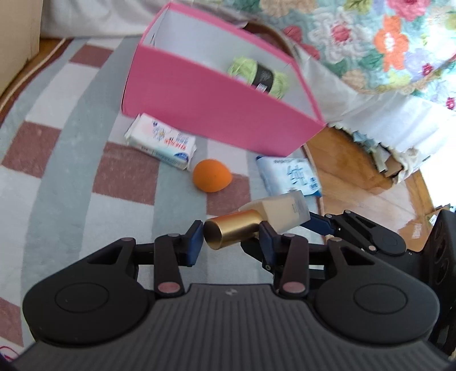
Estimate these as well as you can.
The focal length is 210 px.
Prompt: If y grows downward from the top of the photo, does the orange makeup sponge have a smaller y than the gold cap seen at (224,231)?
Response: yes

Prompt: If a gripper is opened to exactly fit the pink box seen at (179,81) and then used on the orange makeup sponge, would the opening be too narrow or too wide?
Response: too wide

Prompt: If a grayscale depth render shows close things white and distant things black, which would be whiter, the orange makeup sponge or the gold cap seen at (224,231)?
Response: the gold cap

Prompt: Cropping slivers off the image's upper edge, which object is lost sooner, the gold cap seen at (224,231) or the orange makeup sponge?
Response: the orange makeup sponge

